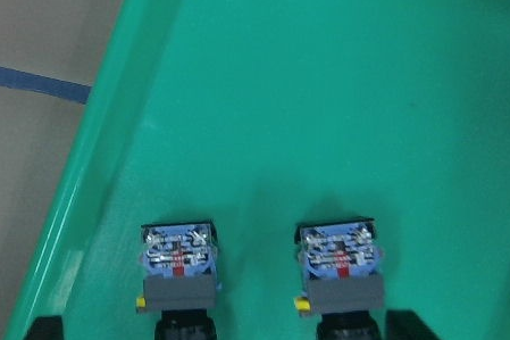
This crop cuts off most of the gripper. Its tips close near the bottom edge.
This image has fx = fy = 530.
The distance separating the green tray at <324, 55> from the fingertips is 15 cm.
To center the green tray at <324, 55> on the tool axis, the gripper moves 6 cm to the right and 9 cm up.
